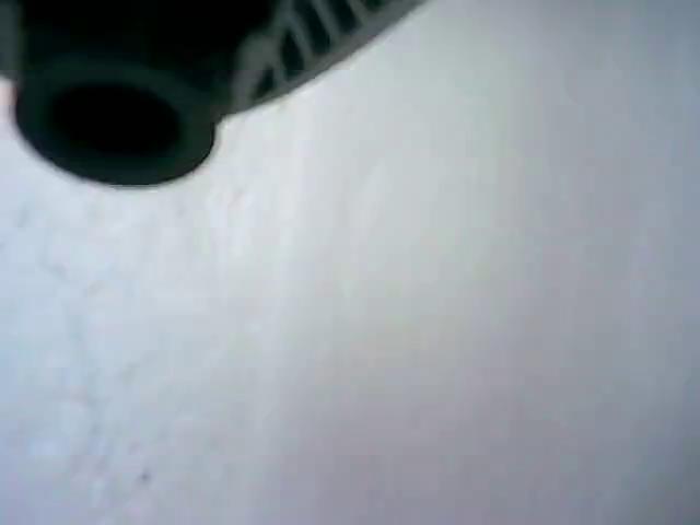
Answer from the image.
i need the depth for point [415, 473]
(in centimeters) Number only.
25.9
